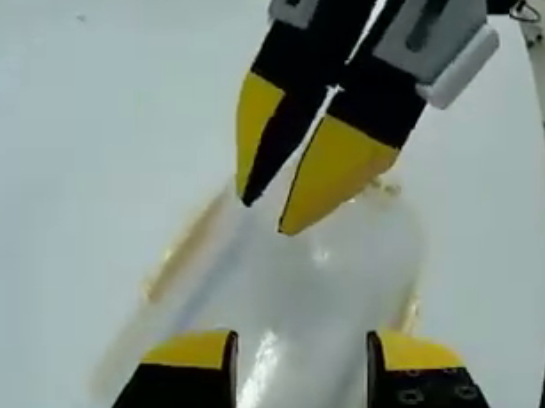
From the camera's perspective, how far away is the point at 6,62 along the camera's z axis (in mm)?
354

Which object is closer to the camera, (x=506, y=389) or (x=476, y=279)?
(x=506, y=389)

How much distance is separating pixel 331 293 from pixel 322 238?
4.2cm

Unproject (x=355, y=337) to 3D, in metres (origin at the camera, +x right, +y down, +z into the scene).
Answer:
(0.050, 0.085, 0.222)

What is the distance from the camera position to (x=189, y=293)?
9.07 inches

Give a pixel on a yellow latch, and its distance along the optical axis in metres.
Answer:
[190,247], 0.249 metres

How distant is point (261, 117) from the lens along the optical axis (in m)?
0.135

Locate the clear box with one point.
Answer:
(300,334)

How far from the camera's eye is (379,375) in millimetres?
85

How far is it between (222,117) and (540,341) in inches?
12.76

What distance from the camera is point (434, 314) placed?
0.764ft

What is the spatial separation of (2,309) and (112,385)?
97 mm

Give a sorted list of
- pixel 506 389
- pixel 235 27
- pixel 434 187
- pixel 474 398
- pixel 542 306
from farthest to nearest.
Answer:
1. pixel 235 27
2. pixel 434 187
3. pixel 542 306
4. pixel 506 389
5. pixel 474 398

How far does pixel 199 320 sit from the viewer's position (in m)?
0.221

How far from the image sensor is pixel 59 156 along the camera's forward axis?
0.282m

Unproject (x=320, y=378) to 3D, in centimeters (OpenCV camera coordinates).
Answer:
(2.6, 10.5, 20.6)

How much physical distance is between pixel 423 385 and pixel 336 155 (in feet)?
0.241

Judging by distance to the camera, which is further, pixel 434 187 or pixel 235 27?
pixel 235 27

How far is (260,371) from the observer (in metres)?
0.206
